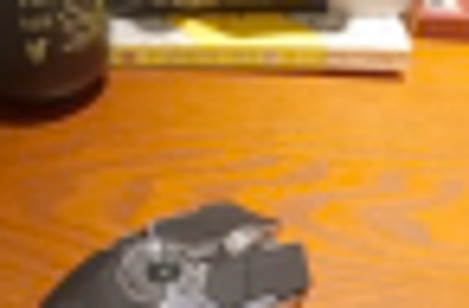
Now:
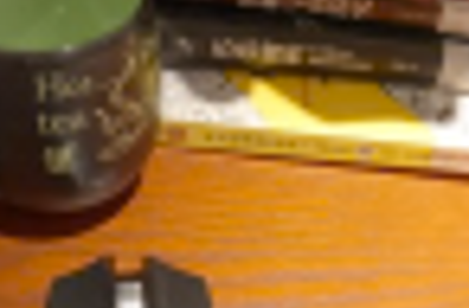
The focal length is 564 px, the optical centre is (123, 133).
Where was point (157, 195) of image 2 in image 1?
[116, 97]
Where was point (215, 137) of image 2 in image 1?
[156, 56]
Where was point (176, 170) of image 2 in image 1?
[130, 81]
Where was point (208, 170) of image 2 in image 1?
[154, 80]
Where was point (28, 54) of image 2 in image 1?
out of view
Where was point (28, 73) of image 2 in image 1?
out of view
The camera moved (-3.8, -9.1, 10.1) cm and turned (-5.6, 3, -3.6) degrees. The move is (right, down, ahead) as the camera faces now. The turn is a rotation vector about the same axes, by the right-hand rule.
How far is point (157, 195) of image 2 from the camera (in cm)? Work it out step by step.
Match in image 1: (116, 97)
Lens distortion: small
Without the rotation = (116, 97) rotated by (5.6, -3, 3.6) degrees = (90, 40)
Disparity in y = 40 - 195 = -155 px
Pixels from centre = 40 - 133 = -93 px
Depth = (focal length * move down - pixels from centre * move ahead) / disparity = (564 * (-9.1) - (-93) * 10.1) / (-155) = (-5132.4 - (-939.3)) / (-155) = -4193.1 / (-155) = 27.1 cm
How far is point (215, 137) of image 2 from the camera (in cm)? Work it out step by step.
Match in image 1: (156, 56)
Lens distortion: small
Without the rotation = (156, 56) rotated by (5.6, -3, 3.6) degrees = (133, 0)
Disparity in y = 0 - 137 = -137 px
Pixels from centre = 0 - 133 = -133 px
Depth = (focal length * move down - pixels from centre * move ahead) / disparity = (564 * (-9.1) - (-133) * 10.1) / (-137) = (-5132.4 - (-1343.3)) / (-137) = -3789.1 / (-137) = 27.7 cm
